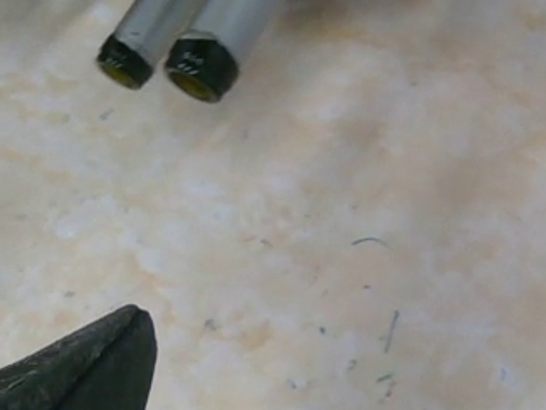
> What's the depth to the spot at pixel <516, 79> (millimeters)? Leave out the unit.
448
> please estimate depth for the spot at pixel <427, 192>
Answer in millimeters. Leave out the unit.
431
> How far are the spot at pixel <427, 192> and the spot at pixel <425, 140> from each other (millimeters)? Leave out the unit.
35
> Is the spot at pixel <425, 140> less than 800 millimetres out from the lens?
Yes
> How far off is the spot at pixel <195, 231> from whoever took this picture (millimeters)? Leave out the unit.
447
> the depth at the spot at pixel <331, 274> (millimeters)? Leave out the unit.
423
